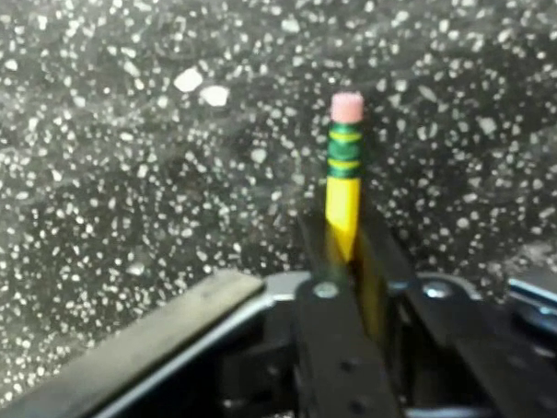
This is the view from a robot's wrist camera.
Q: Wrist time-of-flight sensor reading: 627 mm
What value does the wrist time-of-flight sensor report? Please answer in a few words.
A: 627 mm
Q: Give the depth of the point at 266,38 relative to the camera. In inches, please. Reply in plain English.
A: The estimated depth of the point at 266,38 from the camera is 6.3 in.
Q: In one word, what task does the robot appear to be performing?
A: Grasping
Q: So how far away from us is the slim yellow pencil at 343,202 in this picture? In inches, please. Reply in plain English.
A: The camera is separated from the slim yellow pencil at 343,202 by 6.4 in.
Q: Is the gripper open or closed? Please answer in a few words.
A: Nearly closed
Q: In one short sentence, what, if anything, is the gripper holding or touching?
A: The gripper is holding a yellow pencil with a pink eraser.
